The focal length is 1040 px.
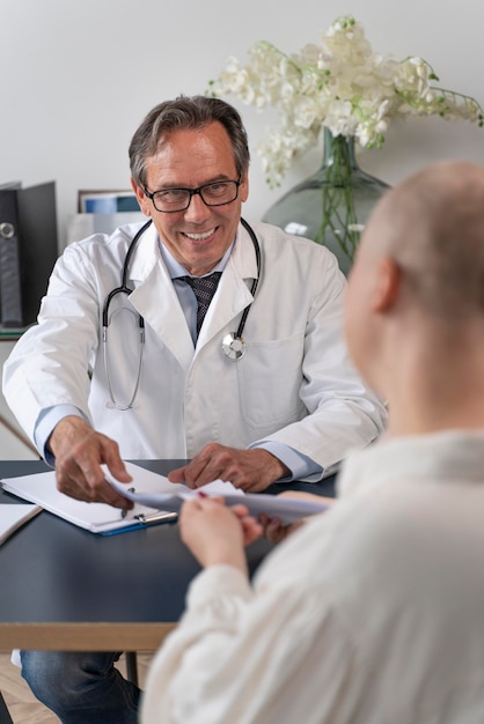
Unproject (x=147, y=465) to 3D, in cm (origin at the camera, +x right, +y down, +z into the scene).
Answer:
(-16, 18, 179)

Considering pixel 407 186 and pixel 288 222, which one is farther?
pixel 288 222

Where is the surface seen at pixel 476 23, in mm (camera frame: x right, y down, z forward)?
(602, -870, 2678)

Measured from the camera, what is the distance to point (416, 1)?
8.77 feet

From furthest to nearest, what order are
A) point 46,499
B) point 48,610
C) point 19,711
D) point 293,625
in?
1. point 19,711
2. point 46,499
3. point 48,610
4. point 293,625

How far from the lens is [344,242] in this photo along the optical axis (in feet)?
8.52

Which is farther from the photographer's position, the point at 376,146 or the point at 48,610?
the point at 376,146

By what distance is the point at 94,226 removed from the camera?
283 cm

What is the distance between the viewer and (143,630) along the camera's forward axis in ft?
3.82

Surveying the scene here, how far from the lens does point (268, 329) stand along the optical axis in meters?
2.15

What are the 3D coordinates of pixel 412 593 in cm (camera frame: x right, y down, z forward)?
(13, 18, 80)

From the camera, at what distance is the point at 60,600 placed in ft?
4.08

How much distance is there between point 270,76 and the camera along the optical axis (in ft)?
8.48

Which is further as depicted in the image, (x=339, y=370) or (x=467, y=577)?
(x=339, y=370)

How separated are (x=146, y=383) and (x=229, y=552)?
1.16m

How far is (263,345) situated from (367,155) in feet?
2.89

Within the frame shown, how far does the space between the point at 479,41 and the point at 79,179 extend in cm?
113

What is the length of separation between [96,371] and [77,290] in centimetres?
17

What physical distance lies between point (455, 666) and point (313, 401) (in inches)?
49.5

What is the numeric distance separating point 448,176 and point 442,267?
8 centimetres

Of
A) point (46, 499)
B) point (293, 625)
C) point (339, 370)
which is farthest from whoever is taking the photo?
point (339, 370)

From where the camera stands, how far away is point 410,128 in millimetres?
2758

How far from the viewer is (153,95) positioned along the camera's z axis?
9.26ft
